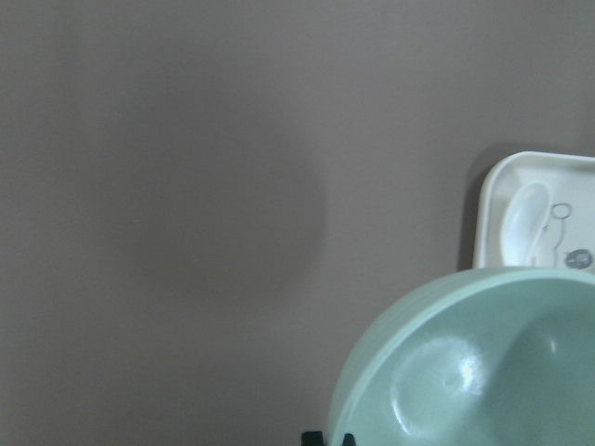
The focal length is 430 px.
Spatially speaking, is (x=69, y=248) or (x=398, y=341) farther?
(x=69, y=248)

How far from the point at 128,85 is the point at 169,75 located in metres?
0.024

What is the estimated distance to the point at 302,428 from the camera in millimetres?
301

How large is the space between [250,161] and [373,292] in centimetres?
12.5

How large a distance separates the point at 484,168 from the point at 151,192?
23.5 cm

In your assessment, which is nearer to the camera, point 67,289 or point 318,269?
point 67,289

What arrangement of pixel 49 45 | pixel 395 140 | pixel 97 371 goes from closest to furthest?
1. pixel 49 45
2. pixel 97 371
3. pixel 395 140

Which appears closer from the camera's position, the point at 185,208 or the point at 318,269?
the point at 185,208

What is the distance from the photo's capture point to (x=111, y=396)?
266mm

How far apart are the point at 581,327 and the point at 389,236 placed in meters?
0.139

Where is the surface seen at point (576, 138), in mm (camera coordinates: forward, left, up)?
(338, -219, 68)

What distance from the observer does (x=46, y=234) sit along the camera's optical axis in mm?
250

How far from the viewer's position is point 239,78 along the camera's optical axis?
26.9 cm

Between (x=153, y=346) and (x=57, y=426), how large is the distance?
0.237 feet

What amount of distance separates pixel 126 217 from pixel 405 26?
22.2 centimetres

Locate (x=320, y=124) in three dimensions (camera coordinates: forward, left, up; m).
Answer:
(0.285, -0.015, 0.066)

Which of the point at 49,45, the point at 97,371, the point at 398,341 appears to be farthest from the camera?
the point at 97,371

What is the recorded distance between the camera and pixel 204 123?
0.266 meters

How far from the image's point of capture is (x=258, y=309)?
0.285m

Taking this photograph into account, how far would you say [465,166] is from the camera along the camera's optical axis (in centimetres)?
31.5

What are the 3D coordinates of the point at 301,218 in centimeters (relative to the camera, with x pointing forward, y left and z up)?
(28.7, -0.2, 0.4)

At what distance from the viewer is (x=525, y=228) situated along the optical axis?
317mm

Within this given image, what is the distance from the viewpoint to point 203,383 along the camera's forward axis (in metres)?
0.280
